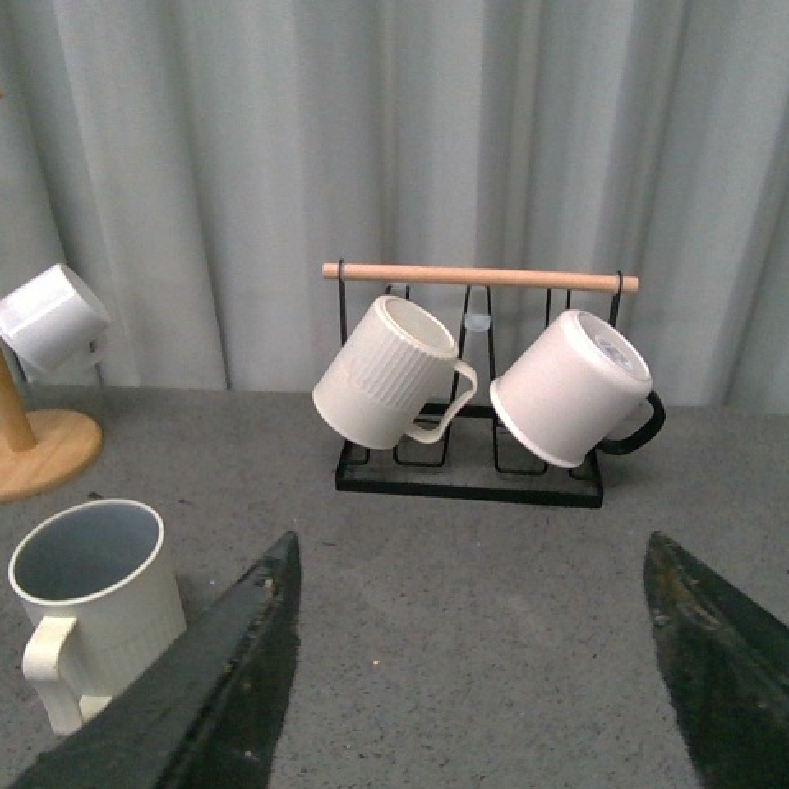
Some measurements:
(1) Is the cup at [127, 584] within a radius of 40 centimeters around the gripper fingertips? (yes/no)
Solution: yes
